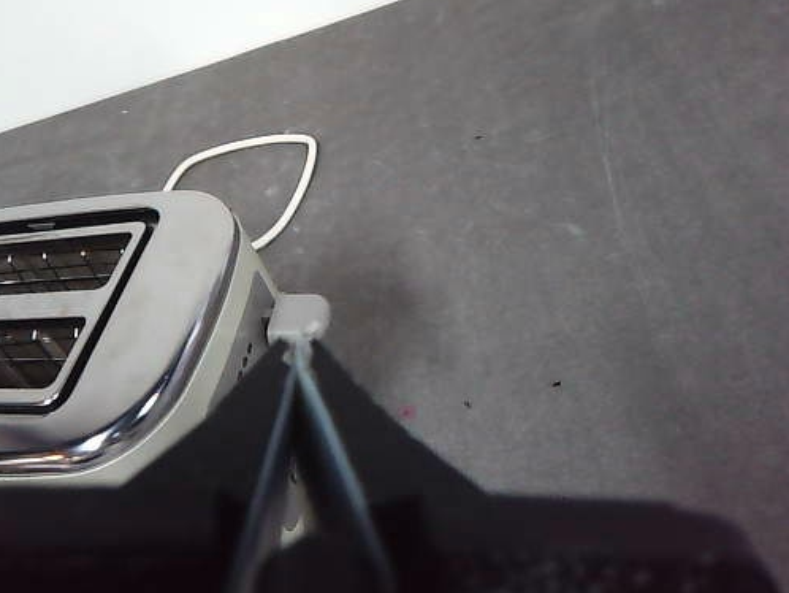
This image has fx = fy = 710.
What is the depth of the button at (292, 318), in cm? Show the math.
Real size: about 2.9 cm
Edge pixels: (270, 317), (329, 320)
Size in the image = sqrt((329 - 270)^2 + (320 - 317)^2) = 59 px
Distance = focal length * real size / size in the image = 710 * 2.9 / 59 = 34.9 cm
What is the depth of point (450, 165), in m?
0.574
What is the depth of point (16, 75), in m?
0.841
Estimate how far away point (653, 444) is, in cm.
37.2
